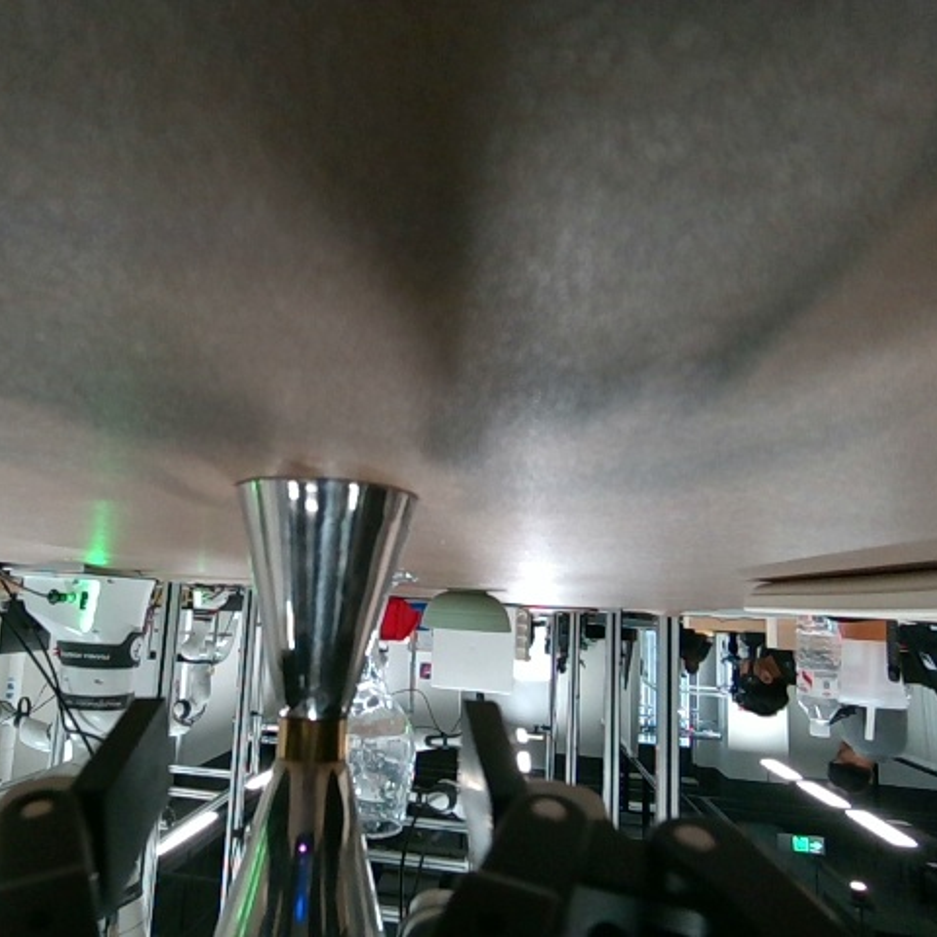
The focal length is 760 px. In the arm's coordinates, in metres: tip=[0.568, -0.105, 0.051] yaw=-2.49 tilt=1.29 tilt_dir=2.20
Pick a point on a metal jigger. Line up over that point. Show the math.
Metal jigger: at (325, 535)
Spot straight below the gripper: (322, 561)
Error right in the image ≈ 0.001 m
Error up in the image ≈ 0.022 m
Image right, in the arm's axes = (cos(yaw), sin(yaw)) = (cos(-2.49), sin(-2.49)) = (-0.795, -0.606)
Image up, in the arm's axes = (-sin(yaw), cos(yaw)) = (0.606, -0.795)
Move = error right · image right + error up · image up = 0.001 · (-0.795, -0.606) + 0.022 · (0.606, -0.795) = (0.013, -0.018) m
Target = tip + move = (0.568, -0.105) + (0.013, -0.018) = (0.581, -0.123) m
Distance to move = √(0.013² + (-0.018)²) = 0.022 m
Lined up already (within 0.02 m)? 0.022 ≥ 0.02, so no
